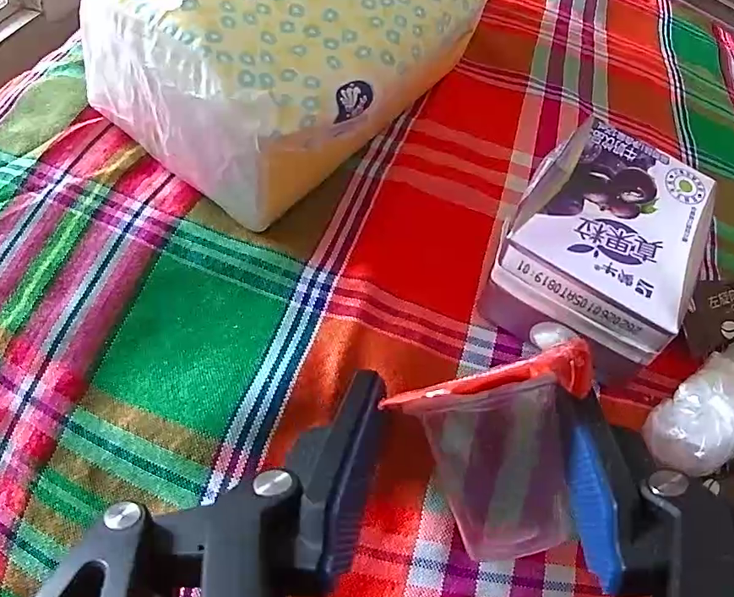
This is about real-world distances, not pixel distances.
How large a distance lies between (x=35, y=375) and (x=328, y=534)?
0.324 feet

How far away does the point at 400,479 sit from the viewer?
0.12 m

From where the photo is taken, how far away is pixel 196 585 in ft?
0.24

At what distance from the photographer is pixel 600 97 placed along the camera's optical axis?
0.744 feet

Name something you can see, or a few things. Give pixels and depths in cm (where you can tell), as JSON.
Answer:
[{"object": "plaid tablecloth", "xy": [137, 344], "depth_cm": 13.4}, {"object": "tissue pack", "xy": [280, 66], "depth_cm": 13.2}, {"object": "red foil lid", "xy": [489, 382], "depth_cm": 10.5}, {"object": "crumpled clear wrapper", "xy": [714, 412]}, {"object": "purple milk carton", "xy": [601, 242], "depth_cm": 12.4}]

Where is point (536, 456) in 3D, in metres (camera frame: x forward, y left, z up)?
(0.107, -0.036, -0.036)

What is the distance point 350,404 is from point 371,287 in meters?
0.05

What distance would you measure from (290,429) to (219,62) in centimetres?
9.5

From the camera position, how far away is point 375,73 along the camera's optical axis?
0.479 ft

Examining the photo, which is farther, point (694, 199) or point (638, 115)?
point (638, 115)

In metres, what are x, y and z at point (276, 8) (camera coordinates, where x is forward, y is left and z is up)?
(0.137, 0.030, 0.085)

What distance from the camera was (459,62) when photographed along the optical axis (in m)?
0.23

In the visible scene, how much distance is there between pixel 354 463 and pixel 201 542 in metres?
0.03

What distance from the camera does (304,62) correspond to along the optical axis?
13.6 centimetres

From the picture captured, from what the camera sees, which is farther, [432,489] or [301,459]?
[432,489]

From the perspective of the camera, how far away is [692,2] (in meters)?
0.85

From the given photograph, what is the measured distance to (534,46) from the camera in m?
0.24

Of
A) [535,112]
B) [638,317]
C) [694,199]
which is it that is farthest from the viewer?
[535,112]
